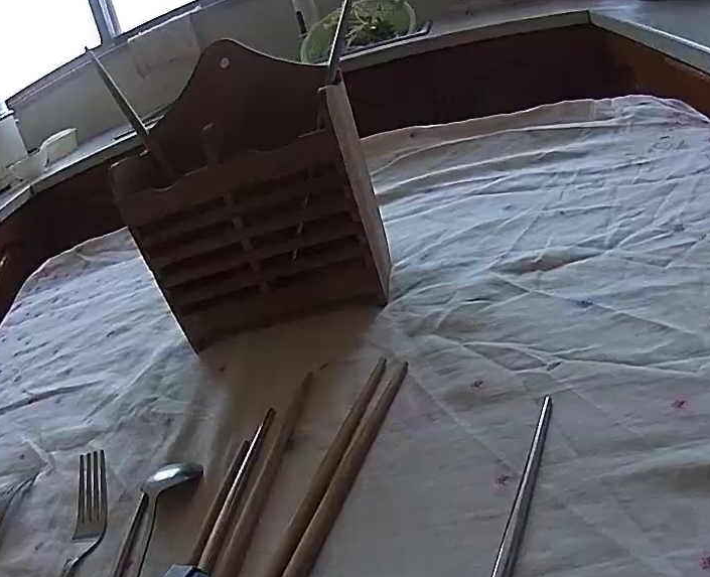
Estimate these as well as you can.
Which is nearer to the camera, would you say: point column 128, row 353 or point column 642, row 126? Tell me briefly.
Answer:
Closer: point column 128, row 353
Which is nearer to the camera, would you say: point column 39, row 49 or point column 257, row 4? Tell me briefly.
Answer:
Closer: point column 257, row 4
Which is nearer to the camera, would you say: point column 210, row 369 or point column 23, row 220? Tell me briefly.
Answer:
Closer: point column 210, row 369
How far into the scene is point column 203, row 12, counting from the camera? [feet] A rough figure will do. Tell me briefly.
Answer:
The camera is 6 feet from point column 203, row 12.
